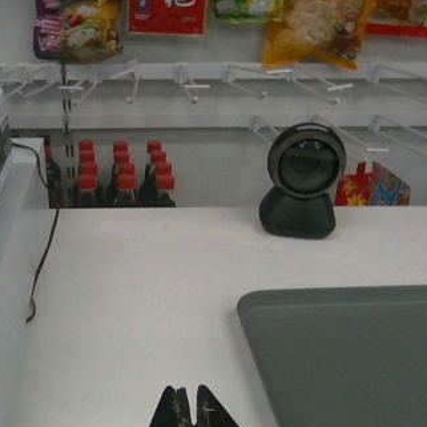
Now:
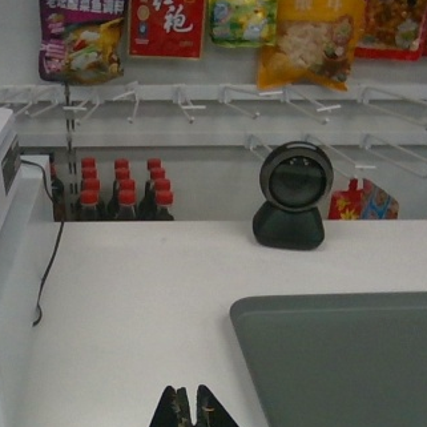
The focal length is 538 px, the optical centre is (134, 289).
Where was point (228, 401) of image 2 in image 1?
[232, 402]
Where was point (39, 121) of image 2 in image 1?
[34, 102]
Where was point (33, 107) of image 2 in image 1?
[28, 86]
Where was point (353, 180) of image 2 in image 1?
[361, 163]
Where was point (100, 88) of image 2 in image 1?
[98, 66]
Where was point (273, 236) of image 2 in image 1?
[281, 223]
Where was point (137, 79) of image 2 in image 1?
[137, 56]
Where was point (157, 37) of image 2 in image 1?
[158, 12]
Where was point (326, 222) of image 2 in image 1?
[337, 209]
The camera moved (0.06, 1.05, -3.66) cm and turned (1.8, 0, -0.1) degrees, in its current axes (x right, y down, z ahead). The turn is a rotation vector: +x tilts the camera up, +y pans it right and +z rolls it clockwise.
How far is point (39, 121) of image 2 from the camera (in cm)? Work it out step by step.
In image 1: (34, 102)
Lens distortion: small
Without the rotation = (34, 102) rotated by (-1.8, 0, 0.1) degrees = (35, 121)
Disparity in x = 35 − 39 = -4 px, too small to triangulate
Depth ≈ 112.2 cm
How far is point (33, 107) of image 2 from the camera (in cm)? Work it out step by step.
In image 1: (28, 86)
Lens distortion: small
Without the rotation = (28, 86) rotated by (-1.8, 0, 0.1) degrees = (30, 105)
Disparity in x = 30 − 33 = -3 px, too small to triangulate
Depth ≈ 110.3 cm
